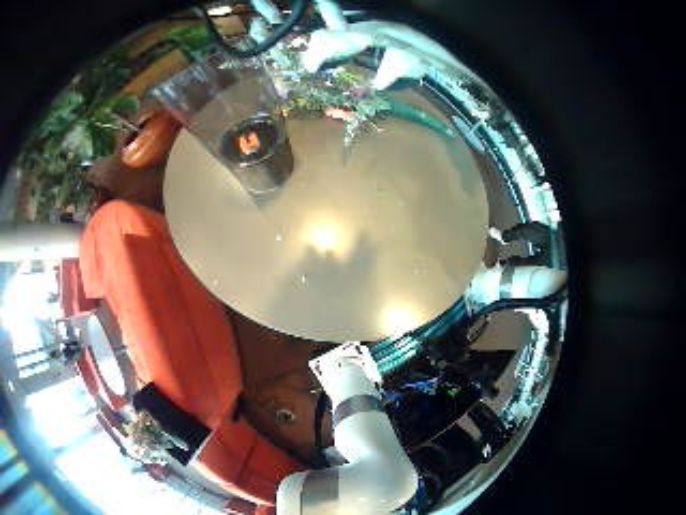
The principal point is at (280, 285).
Let me know the depth of point 239,400. I need it in cm. Answer in a sentence.
Answer: Its depth is about 110.2 cm.
How far does point 322,174 lie from the point of view of this shot, in cm? Tell me briefly.
Answer: Close to 25.7 cm.
point 404,365 or point 245,185 nearer to camera
Answer in a sentence.
Answer: It's point 245,185.
Camera distance of point 157,194, in cm? Tell me briefly.
Answer: Maybe 104.5 cm.
What distance separates point 320,378 from the camera, in cm? Tell me briefly.
Answer: 34.1 cm, roughly.
How far is point 213,170 from where the picture was taken, in cm? Answer in a sentence.
Answer: The camera is 29.7 cm from point 213,170.
